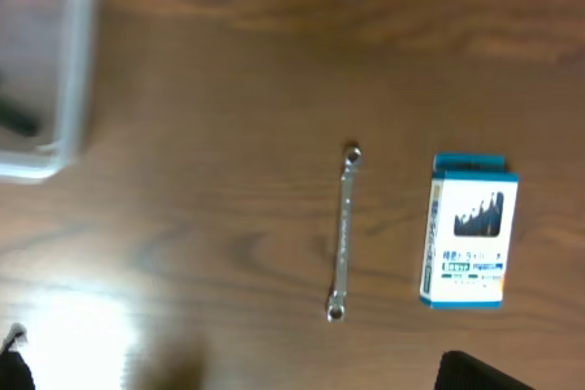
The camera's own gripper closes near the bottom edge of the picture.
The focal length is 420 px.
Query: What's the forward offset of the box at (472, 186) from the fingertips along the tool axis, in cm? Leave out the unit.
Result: 30.3
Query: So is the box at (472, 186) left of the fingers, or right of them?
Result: right
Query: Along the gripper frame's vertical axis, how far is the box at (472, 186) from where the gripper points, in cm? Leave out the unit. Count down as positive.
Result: 5.2
